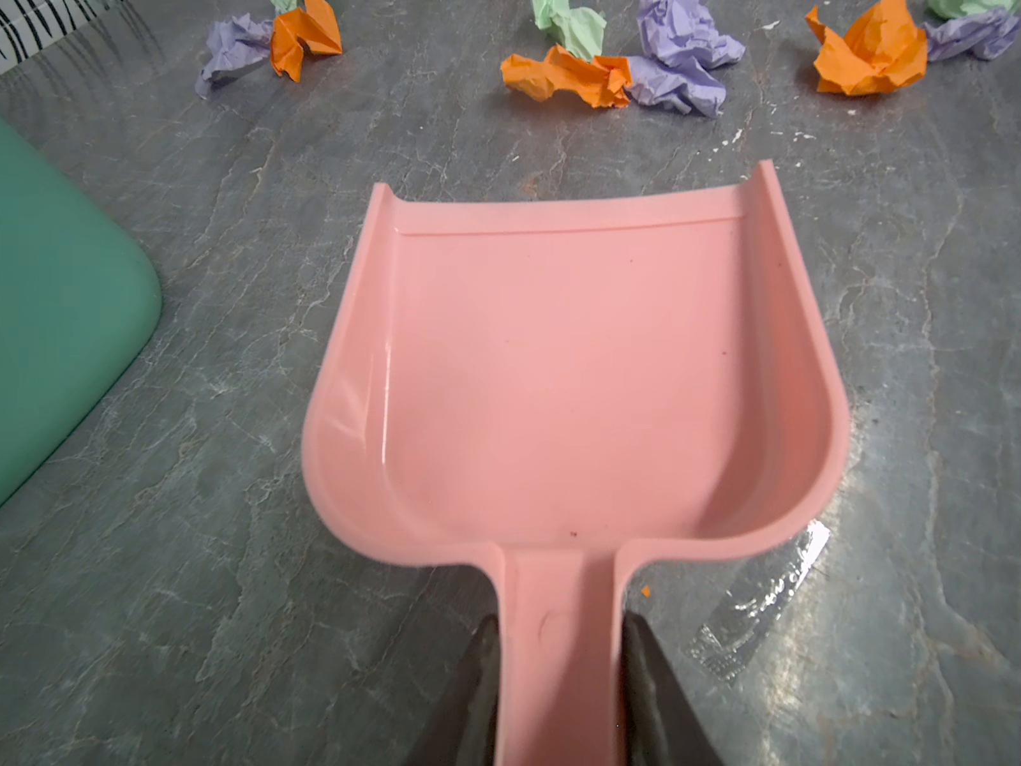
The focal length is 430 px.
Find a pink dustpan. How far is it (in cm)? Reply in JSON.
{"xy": [576, 413], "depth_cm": 13.6}
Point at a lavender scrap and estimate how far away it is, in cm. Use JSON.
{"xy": [984, 33], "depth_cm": 28.3}
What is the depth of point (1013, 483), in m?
0.18
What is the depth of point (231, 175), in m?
0.28
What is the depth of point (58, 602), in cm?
17.1
